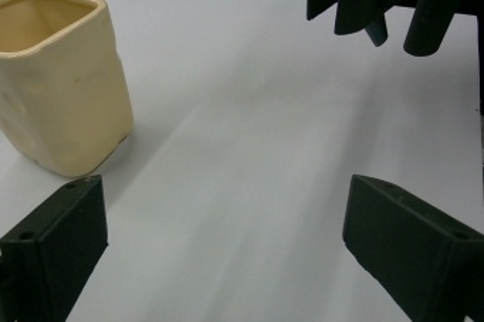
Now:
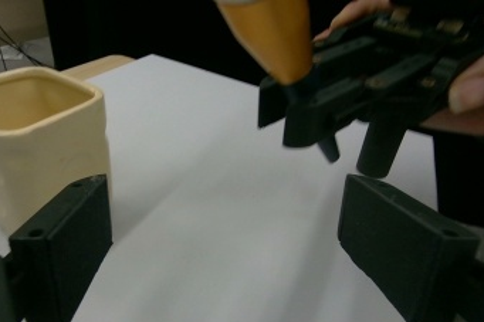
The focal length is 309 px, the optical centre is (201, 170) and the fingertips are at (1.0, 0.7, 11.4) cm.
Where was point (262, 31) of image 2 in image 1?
out of view
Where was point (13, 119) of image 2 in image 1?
[19, 42]
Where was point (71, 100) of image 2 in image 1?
[74, 16]
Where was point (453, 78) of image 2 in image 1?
out of view
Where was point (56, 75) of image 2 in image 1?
out of view
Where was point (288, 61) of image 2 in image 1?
out of view
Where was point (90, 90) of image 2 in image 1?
[91, 1]
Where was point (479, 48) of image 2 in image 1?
out of view
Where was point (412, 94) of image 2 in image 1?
out of view
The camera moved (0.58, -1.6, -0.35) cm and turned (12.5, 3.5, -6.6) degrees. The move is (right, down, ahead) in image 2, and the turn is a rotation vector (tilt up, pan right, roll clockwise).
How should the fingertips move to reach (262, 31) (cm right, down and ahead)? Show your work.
Match in image 1: out of view, so can't triangulate
Depth ≈ 10.2 cm
Right of the camera = (x − centre x) × depth ÷ focal length = (262 − 201) × 10.2 ÷ 309 = 2.0 cm
Down from the camera = (y − centre y) × depth ÷ focal length = (31 − 170) × 10.2 ÷ 309 = -4.6 cm
Offset = (right, down, depth) − fingertips = (2.0, -4.6, 10.2) − (1.0, 0.7, 11.4) = (1.0, -5.3, -1.2) cm
Between the fingers? no
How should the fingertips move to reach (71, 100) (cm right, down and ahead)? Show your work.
Match in image 1: (74, 16)
Lens distortion: small
Without the rotation = (74, 16) rotated by (-12.5, -3.5, 6.6) degrees = (77, 77)
Parallax in y = 77 − 100 = -23 px
Pixels from centre = 77 − 170 = -93 px
Depth = (focal length × move down − pixels from centre × move ahead) ÷ parallax = (309 × (-1.6) − (-93) × (-0.35)) ÷ (-23) = (-494.4 − 32.55) ÷ (-23) = -526.95 ÷ (-23) = 22.9 cm
Right of the camera = (x − centre x) × depth ÷ focal length = (71 − 201) × 22.9 ÷ 309 = -9.6 cm
Down from the camera = (y − centre y) × depth ÷ focal length = (100 − 170) × 22.9 ÷ 309 = -5.2 cm
Offset = (right, down, depth) − fingertips = (-9.6, -5.2, 22.9) − (1.0, 0.7, 11.4) = (-10.6, -5.9, 11.5) cm
Between the fingers? no
